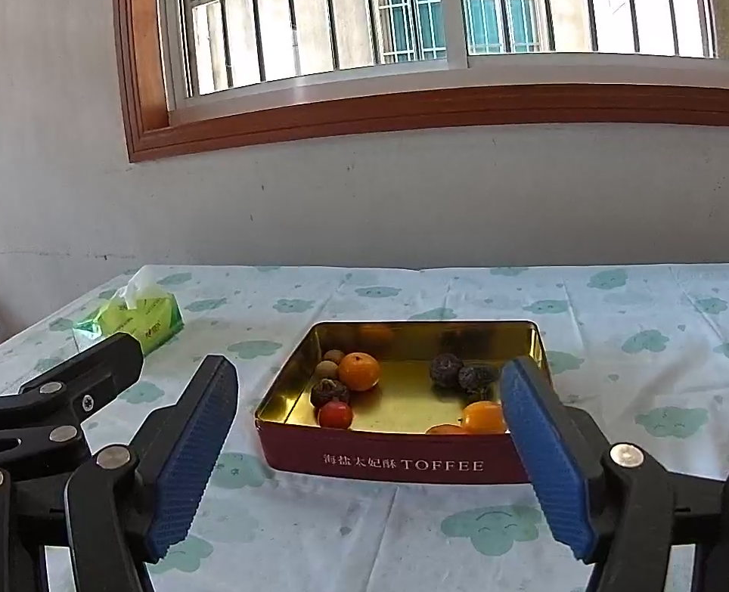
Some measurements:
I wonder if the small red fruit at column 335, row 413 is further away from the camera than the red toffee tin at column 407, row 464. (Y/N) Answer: Y
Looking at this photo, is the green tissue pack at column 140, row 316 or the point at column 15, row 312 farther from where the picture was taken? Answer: the point at column 15, row 312
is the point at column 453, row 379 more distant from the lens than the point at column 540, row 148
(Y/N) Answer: N
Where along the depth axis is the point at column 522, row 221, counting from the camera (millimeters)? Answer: around 798 millimeters
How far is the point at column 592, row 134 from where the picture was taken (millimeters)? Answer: around 698 millimeters
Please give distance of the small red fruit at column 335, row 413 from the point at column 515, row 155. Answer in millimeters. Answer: around 572 millimeters
